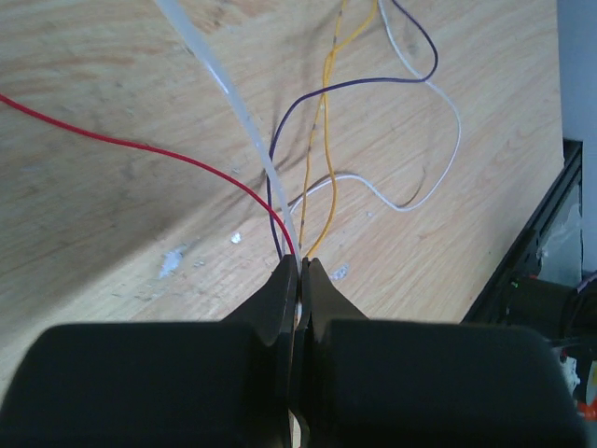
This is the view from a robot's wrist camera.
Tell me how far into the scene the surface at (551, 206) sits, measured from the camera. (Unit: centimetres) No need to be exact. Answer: Roughly 52 centimetres from the viewpoint.
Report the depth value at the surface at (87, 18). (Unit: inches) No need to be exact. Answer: Estimated at 5 inches.
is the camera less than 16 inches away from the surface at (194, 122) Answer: yes
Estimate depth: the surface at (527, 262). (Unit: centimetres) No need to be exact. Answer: The camera is 46 centimetres from the surface at (527, 262).
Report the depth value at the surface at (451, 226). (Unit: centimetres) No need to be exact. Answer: Close to 34 centimetres.
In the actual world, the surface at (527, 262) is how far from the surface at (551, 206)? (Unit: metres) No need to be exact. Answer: About 0.12 metres apart.
